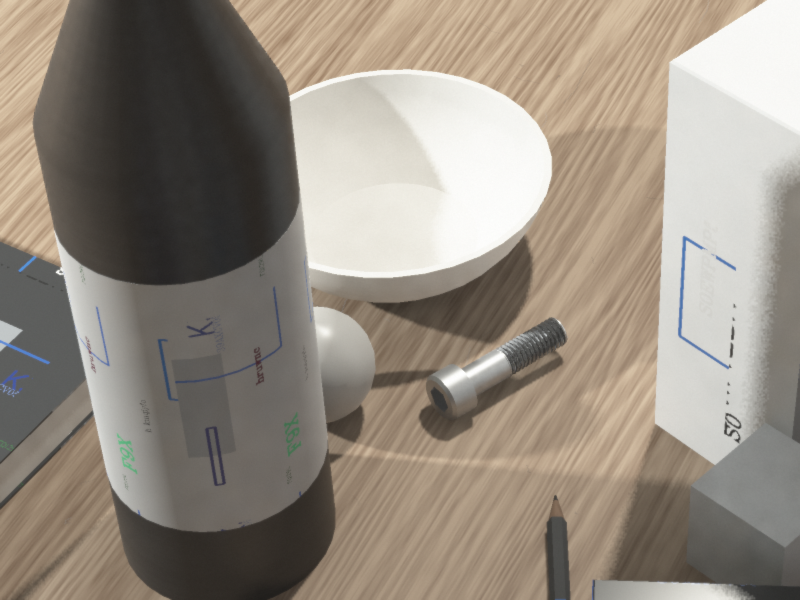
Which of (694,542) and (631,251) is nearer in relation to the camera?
(694,542)

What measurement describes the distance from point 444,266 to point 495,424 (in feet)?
0.201

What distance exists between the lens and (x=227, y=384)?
655mm

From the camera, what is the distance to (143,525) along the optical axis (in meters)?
0.708

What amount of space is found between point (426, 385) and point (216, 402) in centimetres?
14.2

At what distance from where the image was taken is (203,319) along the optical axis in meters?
0.634

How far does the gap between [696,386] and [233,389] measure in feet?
0.585

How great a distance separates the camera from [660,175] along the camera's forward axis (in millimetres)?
881

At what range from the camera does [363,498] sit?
2.490ft

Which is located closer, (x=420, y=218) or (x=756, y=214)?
(x=756, y=214)

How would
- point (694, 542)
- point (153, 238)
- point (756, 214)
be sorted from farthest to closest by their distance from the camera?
1. point (694, 542)
2. point (756, 214)
3. point (153, 238)

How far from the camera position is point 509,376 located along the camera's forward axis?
0.791 meters

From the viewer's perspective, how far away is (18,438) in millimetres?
762

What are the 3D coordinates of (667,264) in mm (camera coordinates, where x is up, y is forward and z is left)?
(12, 721, -91)

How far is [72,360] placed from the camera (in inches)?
31.09

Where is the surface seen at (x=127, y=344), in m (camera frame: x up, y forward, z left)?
(-0.014, 0.644, 0.083)

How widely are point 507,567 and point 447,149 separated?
0.696 feet
